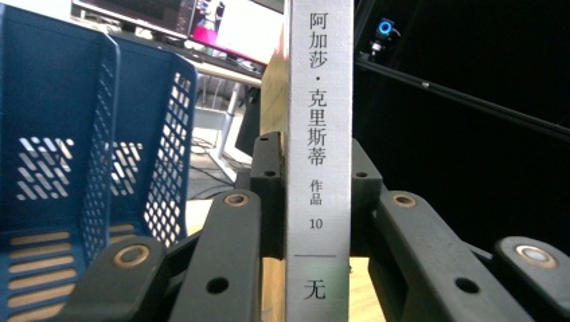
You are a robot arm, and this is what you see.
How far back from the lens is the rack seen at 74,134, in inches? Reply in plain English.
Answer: The estimated depth of the rack seen at 74,134 from the camera is 14.0 in.
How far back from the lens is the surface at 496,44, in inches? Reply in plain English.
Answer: The estimated depth of the surface at 496,44 from the camera is 45.3 in.
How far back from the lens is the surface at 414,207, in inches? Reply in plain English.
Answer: The estimated depth of the surface at 414,207 from the camera is 2.9 in.
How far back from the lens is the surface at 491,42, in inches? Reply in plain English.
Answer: The estimated depth of the surface at 491,42 from the camera is 45.9 in.
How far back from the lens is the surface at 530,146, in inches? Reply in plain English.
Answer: The estimated depth of the surface at 530,146 from the camera is 41.0 in.
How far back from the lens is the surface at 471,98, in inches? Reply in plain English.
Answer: The estimated depth of the surface at 471,98 from the camera is 45.6 in.
